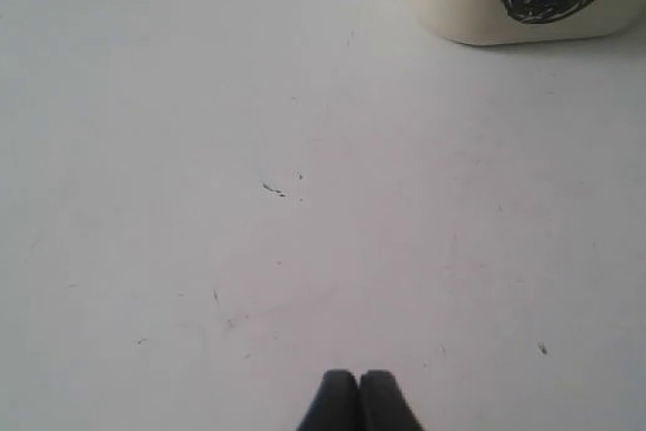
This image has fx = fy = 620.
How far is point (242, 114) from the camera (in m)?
0.356
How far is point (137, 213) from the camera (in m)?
0.302
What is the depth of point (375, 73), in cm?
38.3
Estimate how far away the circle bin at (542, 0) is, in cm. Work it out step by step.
Real span ~ 14.1 cm
Edges: (416, 10), (641, 10)
Span in pixels = 641 - 416 = 225 px
Depth = focal length * real span / span in pixels = 620 * 14.1 / 225 = 38.9 cm
